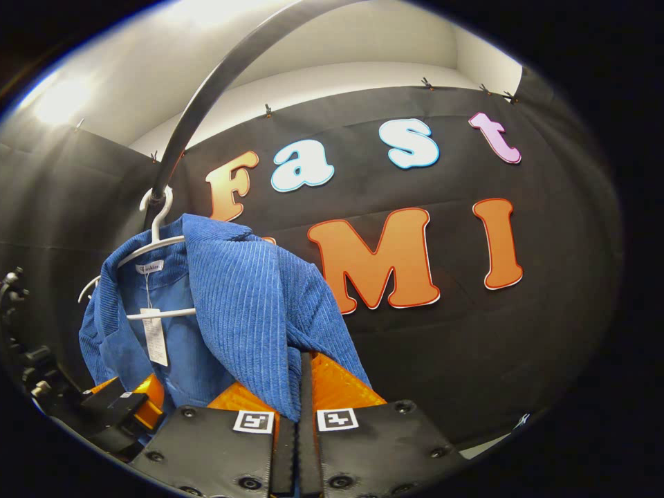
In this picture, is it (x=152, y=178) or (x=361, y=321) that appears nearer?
(x=361, y=321)

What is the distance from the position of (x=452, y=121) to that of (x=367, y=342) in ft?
3.223

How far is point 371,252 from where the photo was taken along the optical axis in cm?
66.3

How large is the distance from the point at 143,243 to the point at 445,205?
0.763 meters

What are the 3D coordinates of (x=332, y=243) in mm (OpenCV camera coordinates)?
(2, -18, 697)

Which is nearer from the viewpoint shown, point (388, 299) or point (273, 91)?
point (388, 299)

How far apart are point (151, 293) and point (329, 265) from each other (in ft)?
1.700

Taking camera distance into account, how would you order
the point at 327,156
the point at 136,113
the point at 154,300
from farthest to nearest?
1. the point at 136,113
2. the point at 327,156
3. the point at 154,300

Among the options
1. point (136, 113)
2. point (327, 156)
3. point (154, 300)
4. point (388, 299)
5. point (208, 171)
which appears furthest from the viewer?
point (136, 113)

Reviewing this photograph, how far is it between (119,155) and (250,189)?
0.827 metres

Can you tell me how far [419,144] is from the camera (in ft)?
2.229

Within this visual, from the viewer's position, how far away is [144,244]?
0.232 meters

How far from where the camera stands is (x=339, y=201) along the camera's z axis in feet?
2.351

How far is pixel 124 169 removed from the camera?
0.678m

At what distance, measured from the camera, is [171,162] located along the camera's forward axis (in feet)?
0.548

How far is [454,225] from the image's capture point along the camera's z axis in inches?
24.24

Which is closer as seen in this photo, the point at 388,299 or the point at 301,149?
the point at 388,299

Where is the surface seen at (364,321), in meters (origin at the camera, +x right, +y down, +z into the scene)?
(0.107, 0.246, 0.638)

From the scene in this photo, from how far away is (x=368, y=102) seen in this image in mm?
756

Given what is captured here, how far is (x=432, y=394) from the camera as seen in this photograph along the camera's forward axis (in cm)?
54.5

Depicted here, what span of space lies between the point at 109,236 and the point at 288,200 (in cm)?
84.1

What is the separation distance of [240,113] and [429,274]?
5.630 feet

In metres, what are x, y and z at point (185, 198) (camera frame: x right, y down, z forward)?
(-0.712, -0.294, 0.898)
